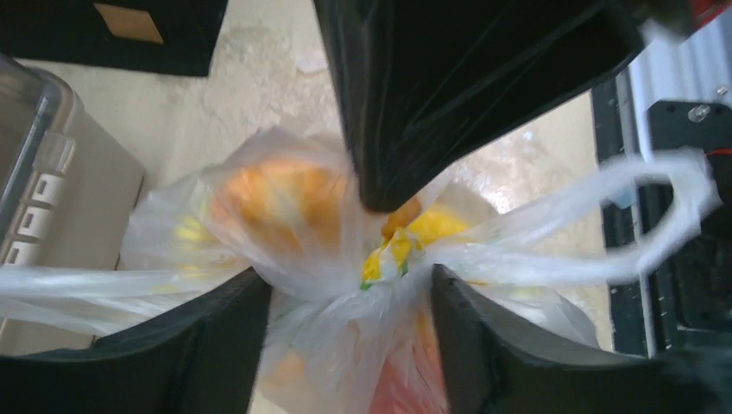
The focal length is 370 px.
Operator: I need the actual distance from the black wedge seen at column 406, row 113 to the spot at column 244, row 373, not the on-screen one. (in inches)
Robot: Around 3.6 inches, point to point.
Operator: whats closer to the camera the spot at column 678, row 65 or the black wedge seen at column 406, row 113
Robot: Looks like the black wedge seen at column 406, row 113.
Operator: Which is the far one, the spot at column 121, row 27 or the spot at column 244, row 373?
Robot: The spot at column 121, row 27 is more distant.
